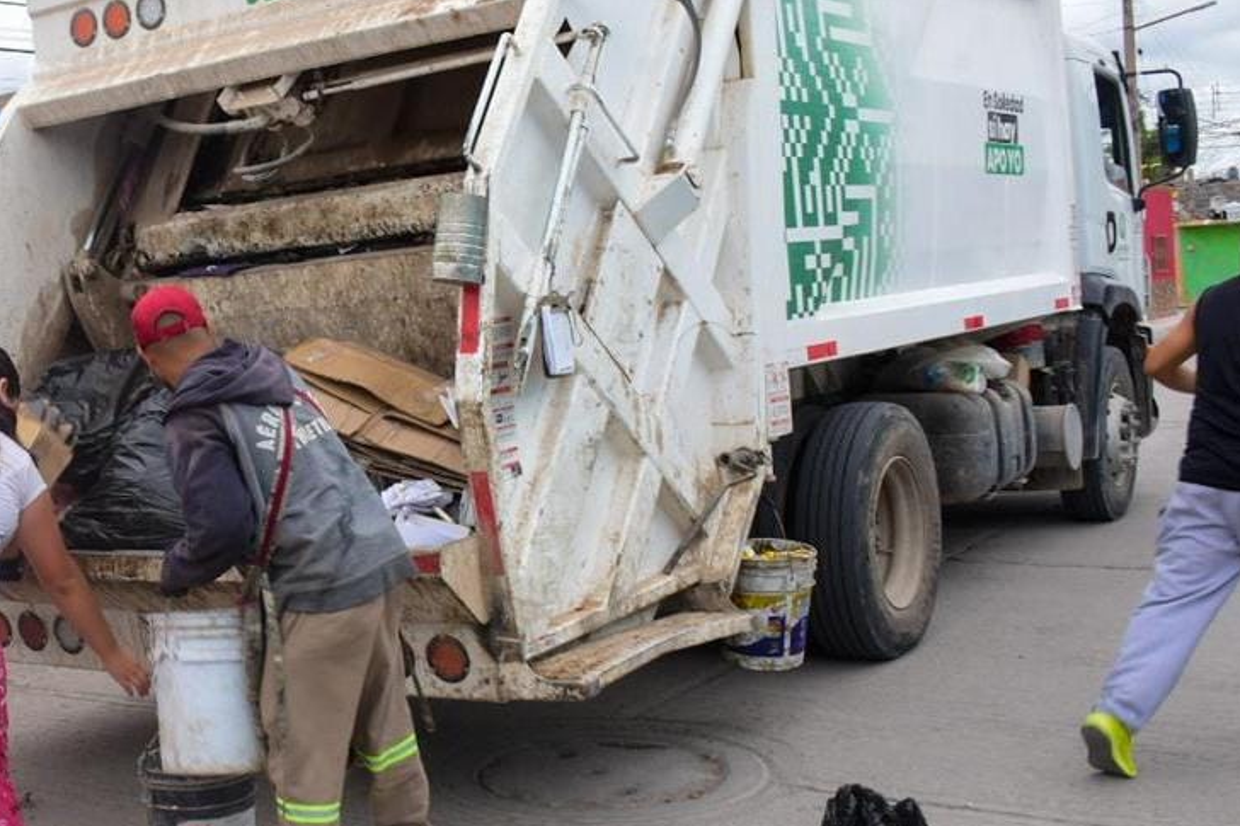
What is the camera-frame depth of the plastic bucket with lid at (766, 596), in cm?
506.2
